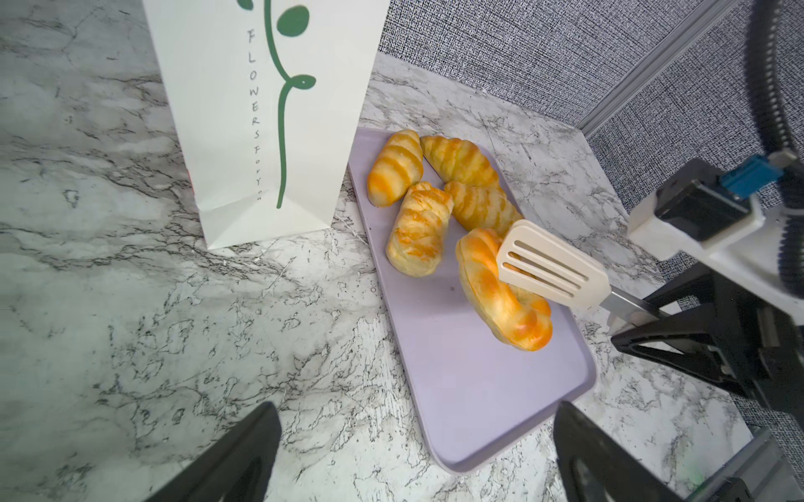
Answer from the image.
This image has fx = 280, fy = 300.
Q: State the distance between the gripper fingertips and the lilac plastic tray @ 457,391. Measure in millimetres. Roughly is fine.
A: 209 millimeters
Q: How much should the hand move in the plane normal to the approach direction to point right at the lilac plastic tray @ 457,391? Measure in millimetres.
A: 45 millimeters to the right, 153 millimeters down
